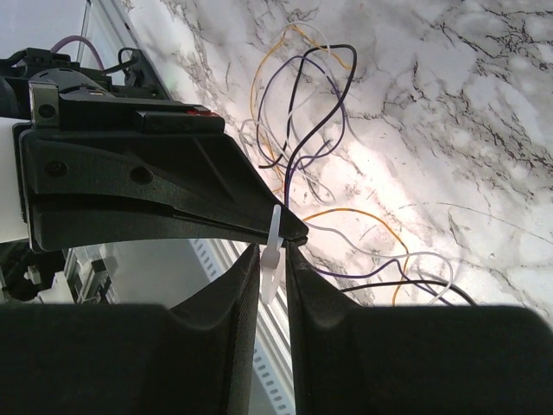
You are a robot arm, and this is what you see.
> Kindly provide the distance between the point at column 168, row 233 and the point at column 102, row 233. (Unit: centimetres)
3.0 cm
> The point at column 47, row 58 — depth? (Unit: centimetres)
25.4 cm
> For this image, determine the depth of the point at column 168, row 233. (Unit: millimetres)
164 mm
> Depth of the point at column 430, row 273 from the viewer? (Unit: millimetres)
265 mm
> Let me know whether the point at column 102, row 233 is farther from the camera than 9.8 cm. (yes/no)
yes
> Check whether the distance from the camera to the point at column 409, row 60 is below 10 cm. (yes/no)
no
